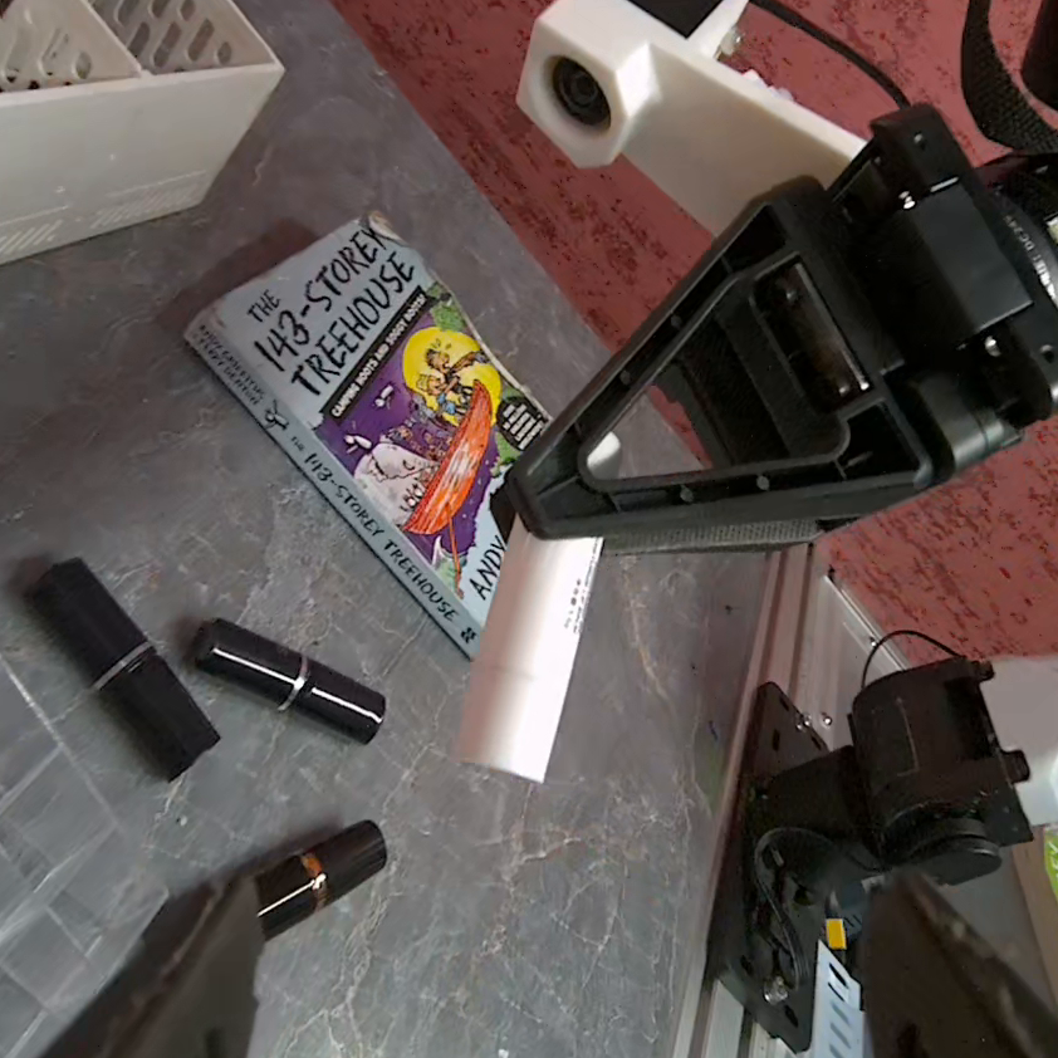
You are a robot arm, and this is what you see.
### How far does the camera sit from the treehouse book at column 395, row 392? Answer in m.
0.425

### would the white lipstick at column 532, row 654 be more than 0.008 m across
yes

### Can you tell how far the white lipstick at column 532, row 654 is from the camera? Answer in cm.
16.3

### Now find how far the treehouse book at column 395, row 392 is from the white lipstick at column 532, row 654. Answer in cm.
28.0

